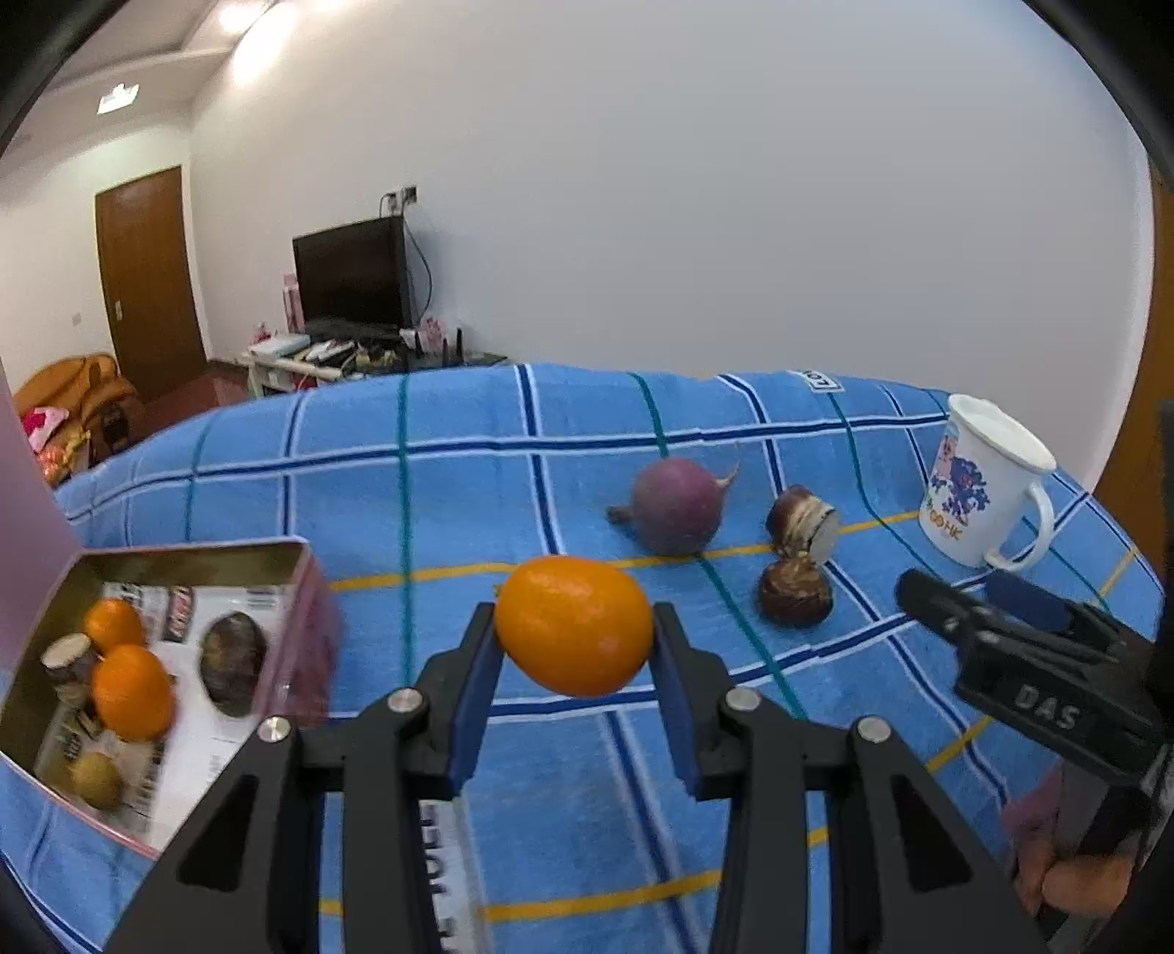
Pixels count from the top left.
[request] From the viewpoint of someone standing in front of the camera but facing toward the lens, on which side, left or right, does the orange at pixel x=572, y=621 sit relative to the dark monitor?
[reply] Left
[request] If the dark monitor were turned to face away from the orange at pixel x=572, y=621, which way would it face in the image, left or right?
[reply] Left
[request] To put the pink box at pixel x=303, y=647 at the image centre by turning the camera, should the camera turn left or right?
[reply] Left
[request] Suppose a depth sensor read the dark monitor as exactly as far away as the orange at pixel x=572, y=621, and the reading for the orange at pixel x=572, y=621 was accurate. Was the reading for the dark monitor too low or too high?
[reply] Too low
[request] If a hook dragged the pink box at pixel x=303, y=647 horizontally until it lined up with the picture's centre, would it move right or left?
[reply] Right
